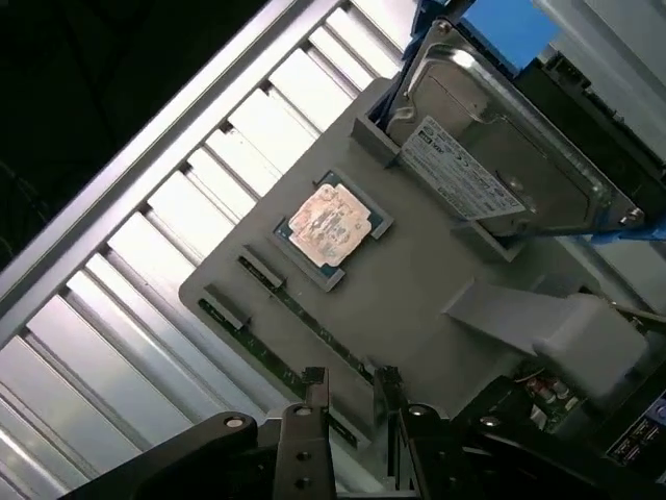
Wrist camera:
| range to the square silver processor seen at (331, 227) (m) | 0.263 |
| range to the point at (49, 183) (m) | 1.095 |
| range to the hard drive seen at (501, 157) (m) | 0.165 |
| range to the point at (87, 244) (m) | 0.280 |
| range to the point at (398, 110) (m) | 0.210 |
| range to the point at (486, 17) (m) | 0.126 |
